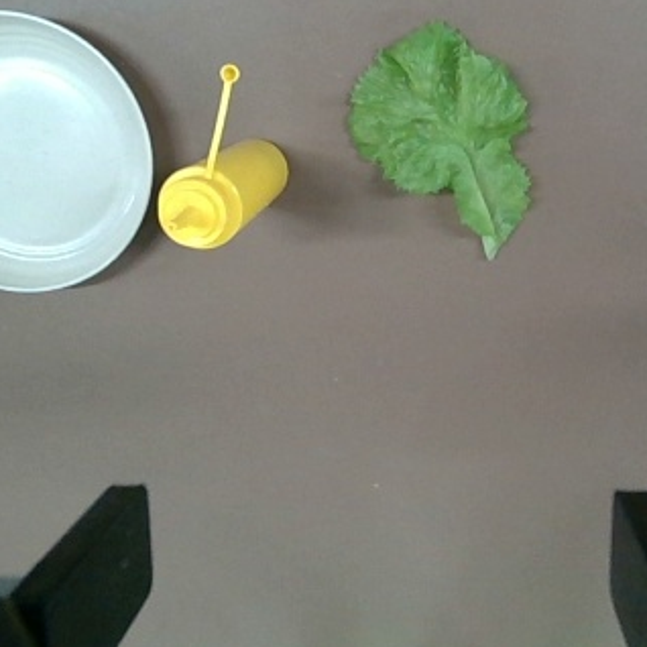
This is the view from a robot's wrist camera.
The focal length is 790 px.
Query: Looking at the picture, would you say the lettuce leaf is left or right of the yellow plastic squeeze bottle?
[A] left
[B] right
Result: B
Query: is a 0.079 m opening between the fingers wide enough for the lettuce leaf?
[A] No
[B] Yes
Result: A
